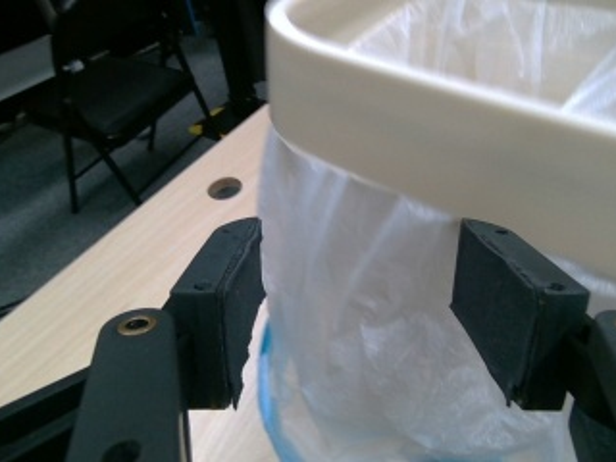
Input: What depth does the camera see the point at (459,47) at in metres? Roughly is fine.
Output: 0.23 m
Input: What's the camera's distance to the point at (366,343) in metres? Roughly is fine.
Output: 0.14 m
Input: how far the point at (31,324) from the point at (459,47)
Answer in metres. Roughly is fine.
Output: 0.50 m
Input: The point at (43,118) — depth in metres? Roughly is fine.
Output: 1.27 m
